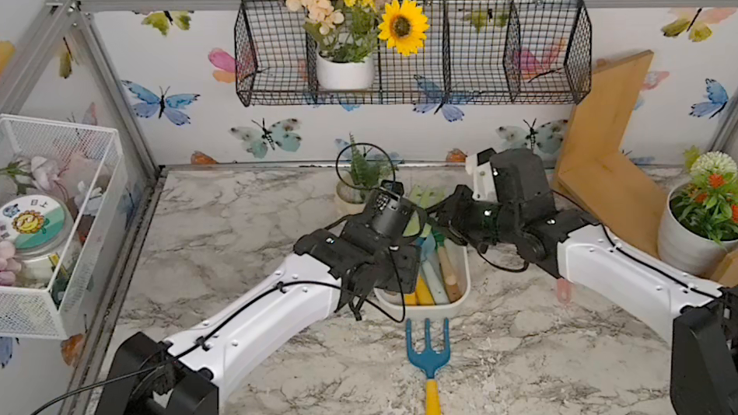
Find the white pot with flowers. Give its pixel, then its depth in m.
(344, 23), 0.875 m
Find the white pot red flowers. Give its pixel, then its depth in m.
(718, 207), 0.841 m
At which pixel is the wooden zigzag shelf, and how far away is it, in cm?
(624, 196), 108.9 cm
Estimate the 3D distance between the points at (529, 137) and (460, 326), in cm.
45.3
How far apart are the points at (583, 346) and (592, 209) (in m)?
0.256
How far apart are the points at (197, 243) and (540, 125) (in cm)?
72.1
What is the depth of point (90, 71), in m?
1.040
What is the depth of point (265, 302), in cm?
54.3
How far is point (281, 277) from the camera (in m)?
0.576
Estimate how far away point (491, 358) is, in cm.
96.0
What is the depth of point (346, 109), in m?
1.171
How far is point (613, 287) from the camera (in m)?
0.619
